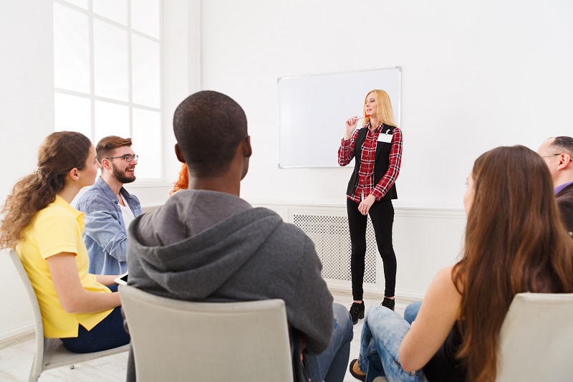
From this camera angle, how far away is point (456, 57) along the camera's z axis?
3.23 meters

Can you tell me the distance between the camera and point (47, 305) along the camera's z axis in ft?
4.63

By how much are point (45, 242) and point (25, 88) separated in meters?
1.80

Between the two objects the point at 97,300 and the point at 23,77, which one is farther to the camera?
the point at 23,77

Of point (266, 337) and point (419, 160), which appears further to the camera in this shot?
point (419, 160)

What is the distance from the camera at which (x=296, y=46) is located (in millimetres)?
3811

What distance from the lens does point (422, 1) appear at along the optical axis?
3311 mm

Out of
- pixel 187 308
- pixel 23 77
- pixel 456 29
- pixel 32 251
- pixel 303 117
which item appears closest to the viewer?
pixel 187 308

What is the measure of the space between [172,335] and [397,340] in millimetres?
720

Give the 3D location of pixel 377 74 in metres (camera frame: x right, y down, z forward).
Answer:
(0.83, -1.06, 3.48)

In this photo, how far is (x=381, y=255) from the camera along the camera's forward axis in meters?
2.88

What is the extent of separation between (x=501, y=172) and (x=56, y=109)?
3.37 m

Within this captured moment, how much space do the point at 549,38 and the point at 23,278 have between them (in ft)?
12.2

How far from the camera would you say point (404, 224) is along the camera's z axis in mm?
3291

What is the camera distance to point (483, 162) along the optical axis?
997 millimetres

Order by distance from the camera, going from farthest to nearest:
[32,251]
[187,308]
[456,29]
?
[456,29] > [32,251] > [187,308]

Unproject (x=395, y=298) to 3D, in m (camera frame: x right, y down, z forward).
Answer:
(0.93, 0.92, 3.30)

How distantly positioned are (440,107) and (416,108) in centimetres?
20

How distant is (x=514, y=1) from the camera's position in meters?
3.07

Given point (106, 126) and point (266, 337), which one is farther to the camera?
point (106, 126)

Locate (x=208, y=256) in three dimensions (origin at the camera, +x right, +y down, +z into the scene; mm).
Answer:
(-157, 133, 774)

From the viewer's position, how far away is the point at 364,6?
3.51 metres

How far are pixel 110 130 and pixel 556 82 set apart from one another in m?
3.88
